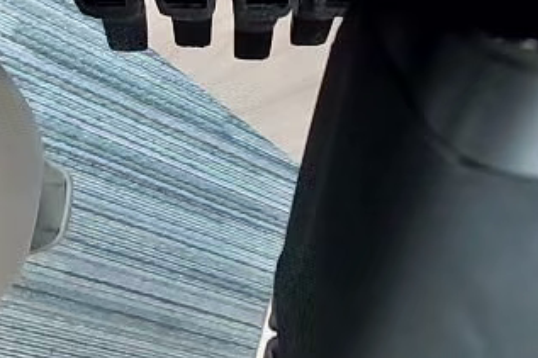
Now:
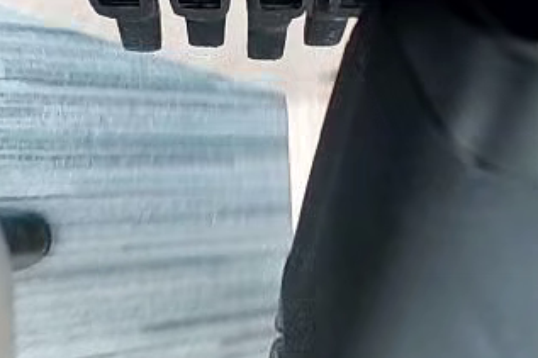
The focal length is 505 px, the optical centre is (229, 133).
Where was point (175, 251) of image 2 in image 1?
[123, 299]
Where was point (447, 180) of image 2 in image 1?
on the gripper
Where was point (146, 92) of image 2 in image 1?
[155, 110]
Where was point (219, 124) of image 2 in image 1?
[220, 173]
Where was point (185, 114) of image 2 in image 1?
[188, 148]
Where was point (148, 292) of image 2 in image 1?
[74, 337]
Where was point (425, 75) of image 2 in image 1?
on the gripper
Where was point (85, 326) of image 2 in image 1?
out of view
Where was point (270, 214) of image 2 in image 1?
[243, 293]
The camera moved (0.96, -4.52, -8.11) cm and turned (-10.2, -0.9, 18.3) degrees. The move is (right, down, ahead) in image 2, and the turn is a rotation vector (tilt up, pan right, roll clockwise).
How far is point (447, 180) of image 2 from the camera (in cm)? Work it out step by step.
Same point in image 1: it moves with the camera, so can't triangulate
Depth ≈ 4.7 cm
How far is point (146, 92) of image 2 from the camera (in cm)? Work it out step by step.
Same point in image 1: (155, 110)
Lens distortion: small
Corrected for the turn = (155, 110) rotated by (10.2, 0.9, -18.3) degrees = (144, 44)
Disparity in y = 44 - 92 = -48 px
Pixels from centre = 44 - 133 = -89 px
Depth = (focal length · move down - pixels from centre · move ahead) / disparity = (505 · (-4.52) - (-89) · (-8.11)) / (-48) = (-2282.6 - 721.79) / (-48) = -3004.39 / (-48) = 62.6 cm
